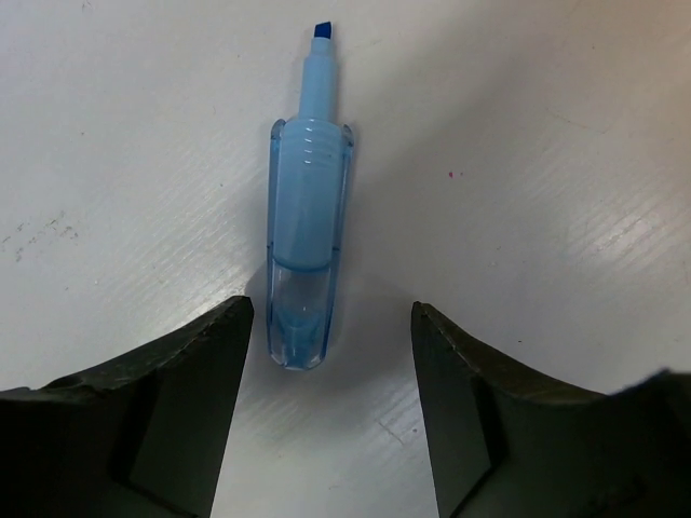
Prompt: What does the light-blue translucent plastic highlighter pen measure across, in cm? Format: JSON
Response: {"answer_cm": 2.5}

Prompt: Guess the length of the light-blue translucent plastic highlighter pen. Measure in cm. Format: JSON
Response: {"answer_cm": 11.2}

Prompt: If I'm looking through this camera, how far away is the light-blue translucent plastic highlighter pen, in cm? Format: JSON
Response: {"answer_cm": 13.3}

